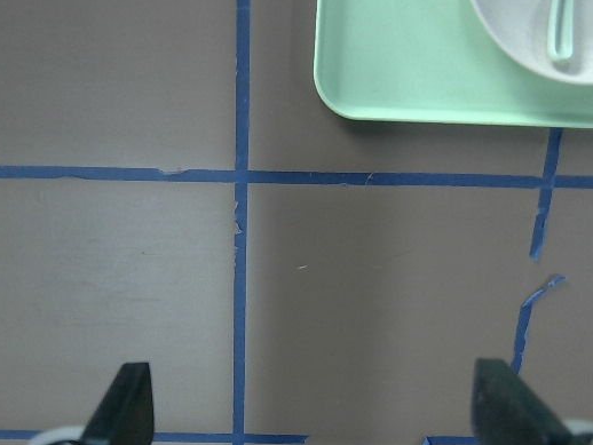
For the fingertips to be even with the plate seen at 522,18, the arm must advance 26.4 centimetres.
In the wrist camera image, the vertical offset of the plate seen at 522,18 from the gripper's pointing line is 15.1 centimetres up.
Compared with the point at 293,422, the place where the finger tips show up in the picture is higher.
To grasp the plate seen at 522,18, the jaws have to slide right.
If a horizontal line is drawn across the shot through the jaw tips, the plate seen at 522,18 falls above it.
